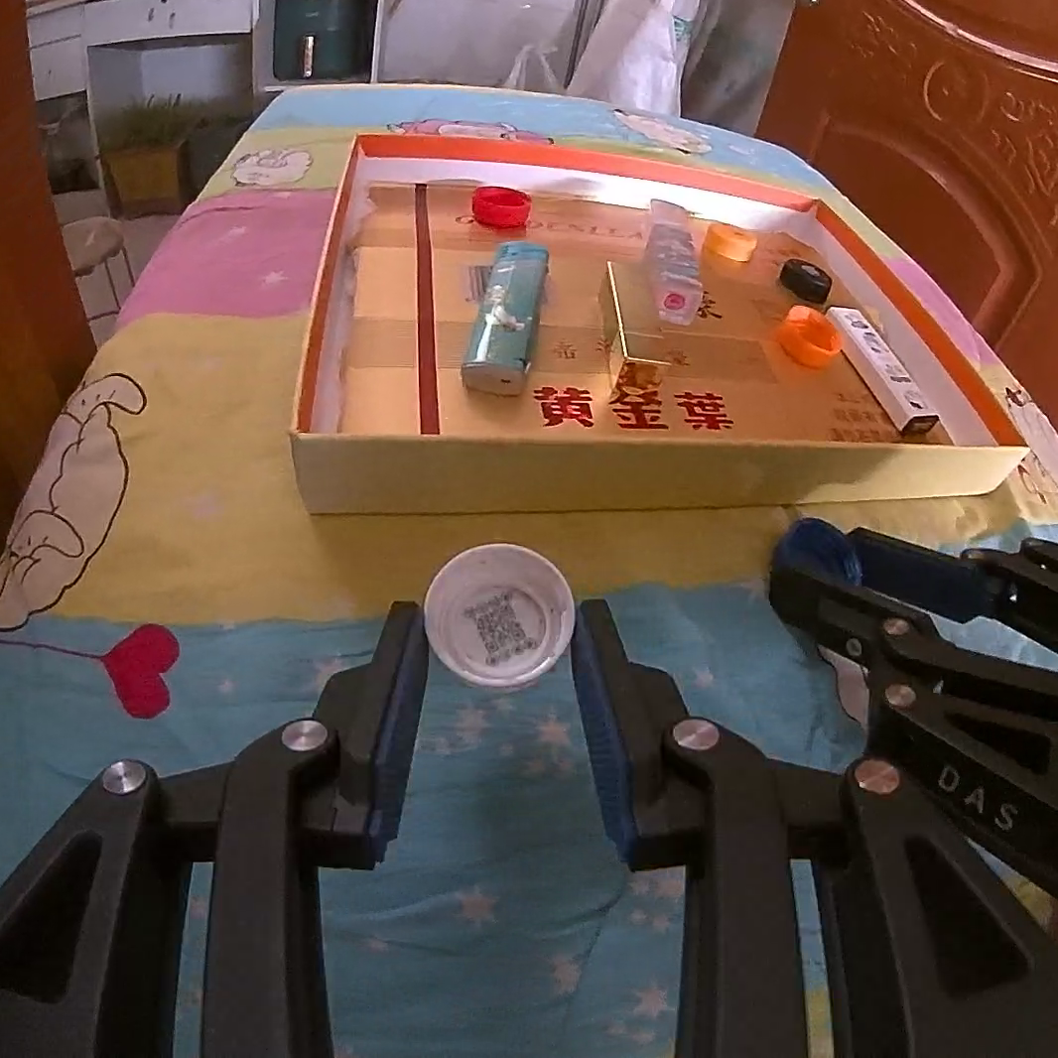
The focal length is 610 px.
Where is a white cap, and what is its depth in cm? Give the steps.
Location: (497, 629)
Edge pixels: (495, 543), (504, 689)
Size in the image = sqrt((504 - 495)^2 + (689 - 543)^2) = 146 px
Actual size: about 3.0 cm
Depth = focal length * actual size / size in the image = 610 * 3.0 / 146 = 12.5 cm
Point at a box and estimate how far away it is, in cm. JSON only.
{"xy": [647, 475], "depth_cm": 17.3}
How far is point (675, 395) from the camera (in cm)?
22.6
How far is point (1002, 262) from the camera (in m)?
0.503
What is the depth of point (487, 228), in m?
0.289
